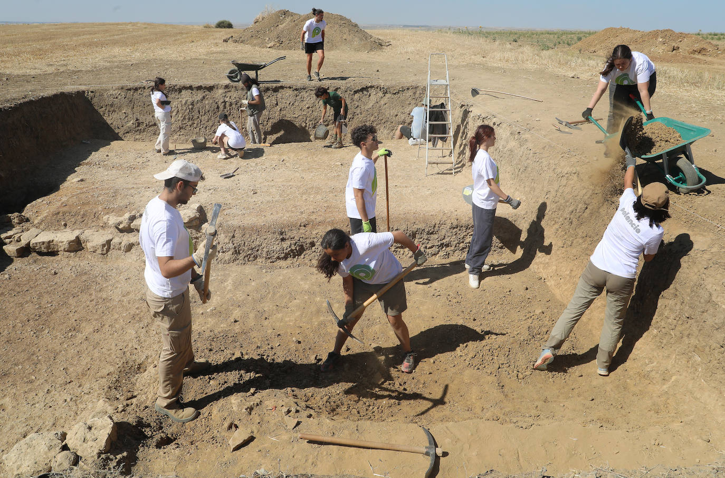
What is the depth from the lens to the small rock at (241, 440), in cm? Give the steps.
Opposite edges: (229, 445), (250, 430)
Actual size across the view ≈ 20.8 cm
Apparent size = √((250 - 229)² + (445 - 430)²) = 26 px
Focal length ≈ 430 px
Distance from the camera = focal length · actual size / apparent size = 430 · 20.8 / 26 = 344.0 cm
